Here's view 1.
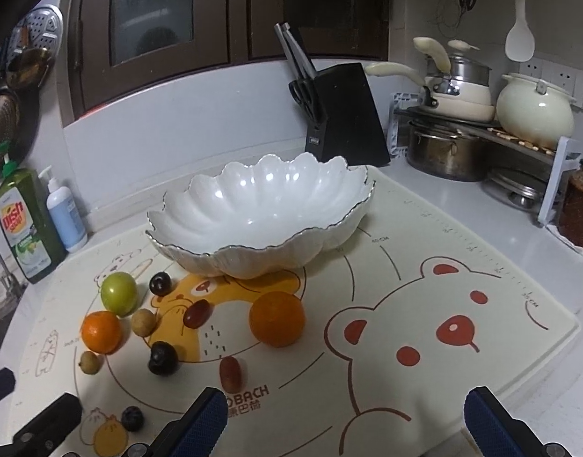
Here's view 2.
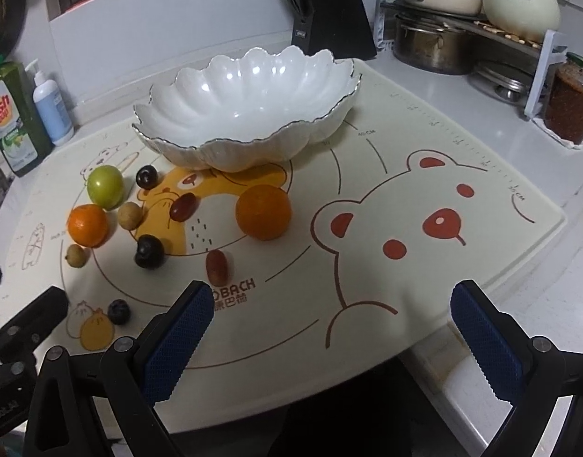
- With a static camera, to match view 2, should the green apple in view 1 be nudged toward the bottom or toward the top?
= toward the top
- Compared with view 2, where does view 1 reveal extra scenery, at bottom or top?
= top
